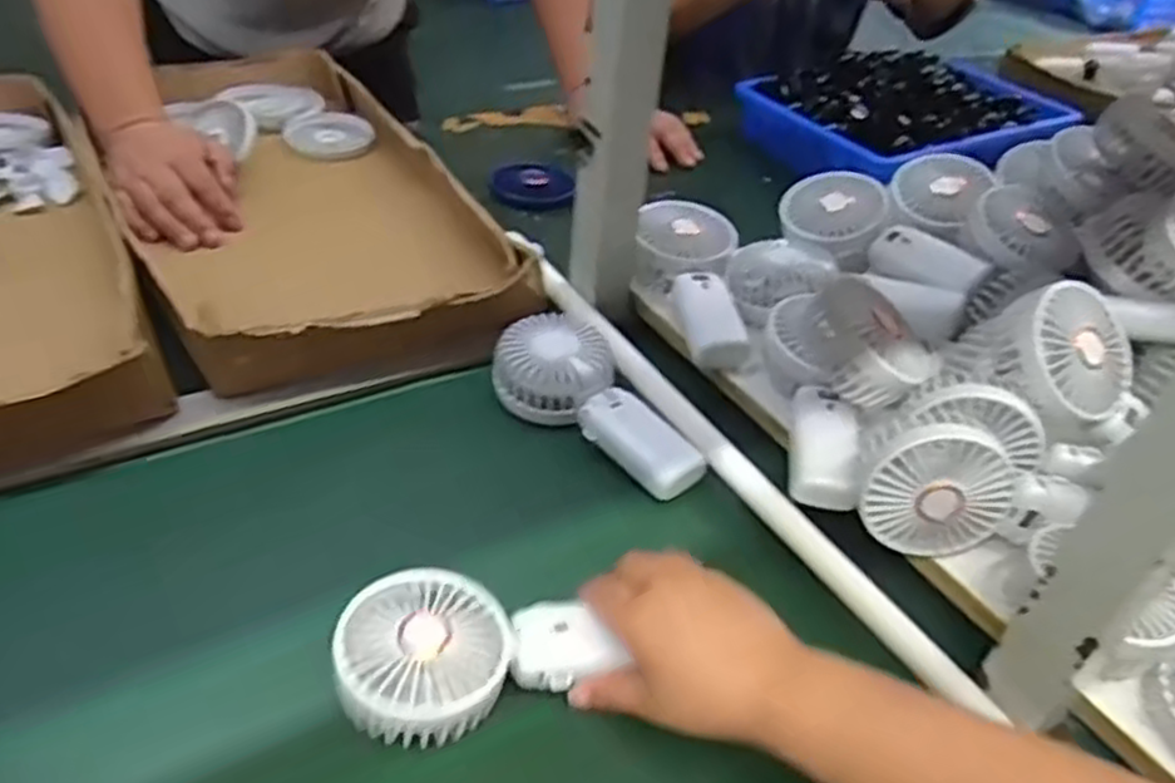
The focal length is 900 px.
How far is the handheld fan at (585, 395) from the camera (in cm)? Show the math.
Opposite edges: (496, 340), (707, 465)
Actual size ≈ 17.7 cm
Size in pixels = √((707 - 496)² + (465 - 340)²) = 245 px
Depth = focal length · actual size / size in pixels = 900 · 17.7 / 245 = 65.0 cm
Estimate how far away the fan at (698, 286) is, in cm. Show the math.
Opposite edges: (680, 199), (701, 370)
Actual size ≈ 14.1 cm
Size in pixels = √((701 - 680)² + (370 - 199)²) = 172 px
Depth = focal length · actual size / size in pixels = 900 · 14.1 / 172 = 73.8 cm
